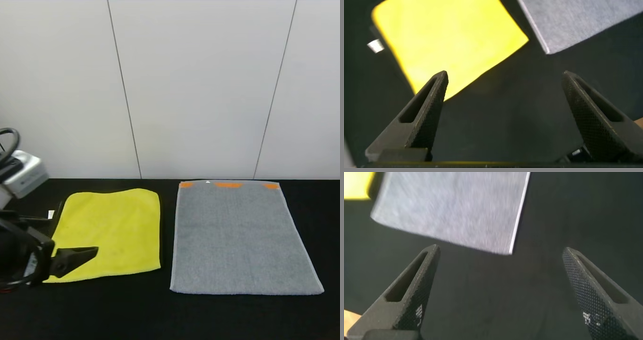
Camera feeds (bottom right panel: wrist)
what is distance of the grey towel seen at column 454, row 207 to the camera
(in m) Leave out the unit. 0.364
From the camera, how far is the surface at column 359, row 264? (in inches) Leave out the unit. 15.1
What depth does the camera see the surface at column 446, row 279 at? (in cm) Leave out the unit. 35.3
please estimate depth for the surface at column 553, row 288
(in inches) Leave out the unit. 12.8
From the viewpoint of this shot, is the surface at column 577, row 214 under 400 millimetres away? Yes
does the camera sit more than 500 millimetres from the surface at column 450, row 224 No
